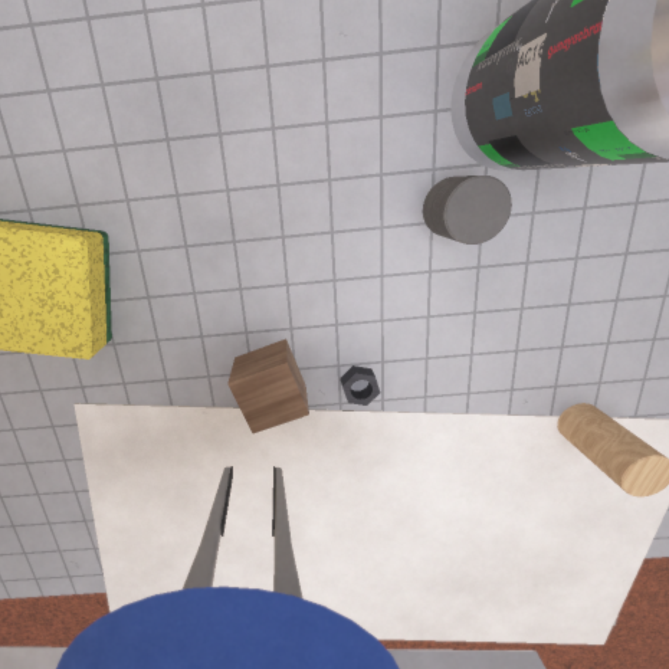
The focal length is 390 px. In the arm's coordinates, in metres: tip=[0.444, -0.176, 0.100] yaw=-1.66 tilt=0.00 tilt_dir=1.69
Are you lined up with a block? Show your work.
Block: at (269, 387)
Spot straight below the gripper: (259, 406)
Offset right in the picture ≈ 0.005 m
Offset up in the picture ≈ 0.010 m
Picture right, in the arm's axes = (cos(yaw), sin(yaw)) = (cos(-1.66), sin(-1.66)) = (-0.089, -0.996)
Picture up, in the arm's axes = (-sin(yaw), cos(yaw)) = (0.996, -0.089)
Move = offset right × picture right + offset up × picture up = 0.005 × (-0.089, -0.996) + 0.010 × (0.996, -0.089) = (0.010, -0.006) m
New position = tip + move = (0.444, -0.176) + (0.010, -0.006) = (0.454, -0.182) m
Distance to move = √(0.010² + (-0.006)²) = 0.012 m
Lined up (within 0.02 m)? 0.012 < 0.02, so yes
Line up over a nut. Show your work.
Nut: at (364, 393)
Spot straight below the gripper: (259, 406)
Offset right in the picture ≈ 0.060 m
Offset up in the picture ≈ -0.008 m, after correcting for the viewing angle (in raw pixels, the point is above the landing spot)
Picture right, in the arm's axes = (cos(yaw), sin(yaw)) = (cos(-1.66), sin(-1.66)) = (-0.089, -0.996)
Picture up, in the arm's axes = (-sin(yaw), cos(yaw)) = (0.996, -0.089)
Move = offset right × picture right + offset up × picture up = 0.060 × (-0.089, -0.996) + (-0.008) × (0.996, -0.089) = (-0.013, -0.059) m
New position = tip + move = (0.444, -0.176) + (-0.013, -0.059) = (0.431, -0.235) m
Distance to move = √((-0.013)² + (-0.059)²) = 0.060 m
Already lined up (within 0.02 m)? 0.060 ≥ 0.02, so no
